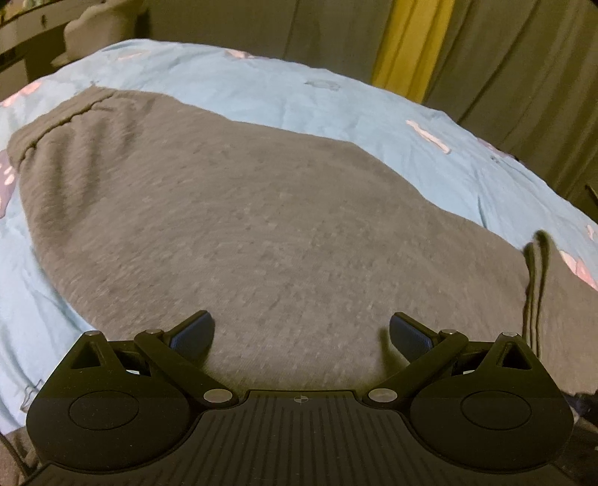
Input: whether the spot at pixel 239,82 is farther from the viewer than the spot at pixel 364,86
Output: No
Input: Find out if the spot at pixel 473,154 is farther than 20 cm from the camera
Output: Yes
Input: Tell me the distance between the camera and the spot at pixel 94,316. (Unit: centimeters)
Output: 12.3 cm
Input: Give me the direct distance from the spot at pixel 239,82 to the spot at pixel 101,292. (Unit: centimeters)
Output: 34.3 cm
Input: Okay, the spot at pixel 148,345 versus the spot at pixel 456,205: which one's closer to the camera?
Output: The spot at pixel 148,345
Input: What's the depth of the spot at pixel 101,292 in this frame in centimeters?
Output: 13.2 cm
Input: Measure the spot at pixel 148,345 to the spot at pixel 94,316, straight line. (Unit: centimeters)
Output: 7.9 cm
